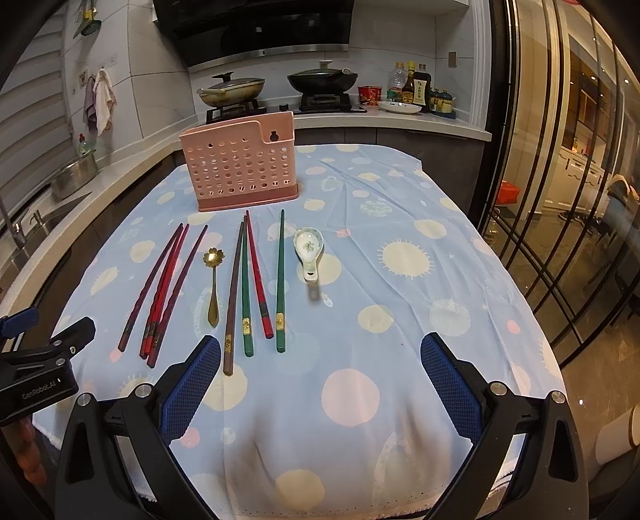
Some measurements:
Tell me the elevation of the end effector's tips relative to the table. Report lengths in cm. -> 8.0 cm
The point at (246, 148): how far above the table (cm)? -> 9.9 cm
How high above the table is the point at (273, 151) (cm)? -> 8.8 cm
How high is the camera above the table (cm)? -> 19.6 cm
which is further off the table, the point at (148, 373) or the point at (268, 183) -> The point at (268, 183)
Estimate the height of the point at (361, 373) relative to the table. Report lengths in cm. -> 0.0 cm
